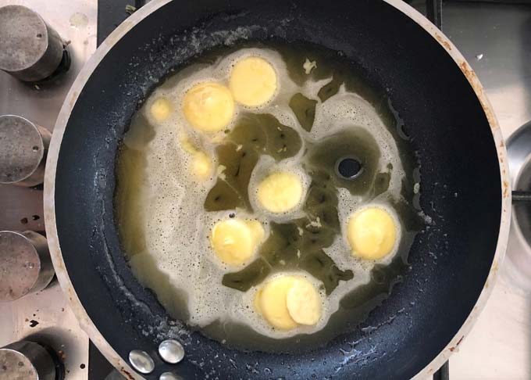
How long would a straight line from the round butter chunk @ (236, 240) to the spot at pixel (186, 41) be? (Unit: cm) Answer in JSON.
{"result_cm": 12.1}
From where this photo was taken, how far away is the round butter chunk @ (236, 240)? (Unit: cm) Answer in JSON.
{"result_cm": 40.1}
Could you estimate how far the spot at pixel (186, 41) is from the camera? (Unit: cm) Answer in JSON.
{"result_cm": 40.4}
From where this photo was taken, how far away is the spot at pixel (458, 31)? (Unit: cm) Answer in JSON.
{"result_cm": 39.7}
